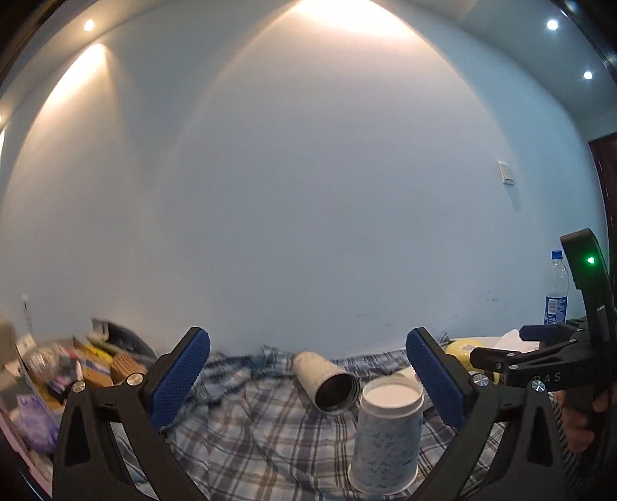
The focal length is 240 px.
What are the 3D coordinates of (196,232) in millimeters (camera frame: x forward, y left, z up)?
(534, 275, 67)

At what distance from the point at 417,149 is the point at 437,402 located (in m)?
0.72

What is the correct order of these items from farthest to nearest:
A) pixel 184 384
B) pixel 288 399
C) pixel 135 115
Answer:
pixel 135 115 > pixel 288 399 > pixel 184 384

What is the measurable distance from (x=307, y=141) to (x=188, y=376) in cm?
61.1

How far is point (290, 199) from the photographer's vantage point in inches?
22.17

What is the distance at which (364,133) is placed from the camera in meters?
0.59

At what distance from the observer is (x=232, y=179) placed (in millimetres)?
547

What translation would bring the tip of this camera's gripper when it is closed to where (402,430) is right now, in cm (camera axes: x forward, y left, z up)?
(2.6, -8.3, -11.6)

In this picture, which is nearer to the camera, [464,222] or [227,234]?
[227,234]

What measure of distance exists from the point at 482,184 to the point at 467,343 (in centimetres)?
62.5

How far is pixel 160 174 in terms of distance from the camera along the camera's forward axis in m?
0.52

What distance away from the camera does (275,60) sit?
0.56m

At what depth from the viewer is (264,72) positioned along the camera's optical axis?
22.01 inches

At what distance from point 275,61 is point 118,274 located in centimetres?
80.1

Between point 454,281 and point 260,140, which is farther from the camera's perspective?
point 454,281

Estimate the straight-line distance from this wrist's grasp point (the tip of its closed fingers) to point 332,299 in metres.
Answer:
0.45

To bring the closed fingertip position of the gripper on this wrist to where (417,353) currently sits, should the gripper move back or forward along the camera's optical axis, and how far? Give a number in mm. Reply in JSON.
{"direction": "back", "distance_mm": 31}

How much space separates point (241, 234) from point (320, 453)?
477 mm

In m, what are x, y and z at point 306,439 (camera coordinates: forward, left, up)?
(0.263, 0.003, -0.253)

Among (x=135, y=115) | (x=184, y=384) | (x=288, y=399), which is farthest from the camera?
(x=135, y=115)

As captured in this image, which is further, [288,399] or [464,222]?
[464,222]

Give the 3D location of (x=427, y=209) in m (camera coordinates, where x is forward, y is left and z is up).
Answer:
(0.608, -0.340, 0.143)

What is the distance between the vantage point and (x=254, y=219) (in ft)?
1.81

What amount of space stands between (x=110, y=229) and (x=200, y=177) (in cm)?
31.5

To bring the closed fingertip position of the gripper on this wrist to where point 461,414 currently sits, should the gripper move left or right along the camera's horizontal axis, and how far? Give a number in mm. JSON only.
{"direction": "right", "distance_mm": 51}

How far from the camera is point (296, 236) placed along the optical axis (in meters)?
0.56

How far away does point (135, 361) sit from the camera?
0.41m
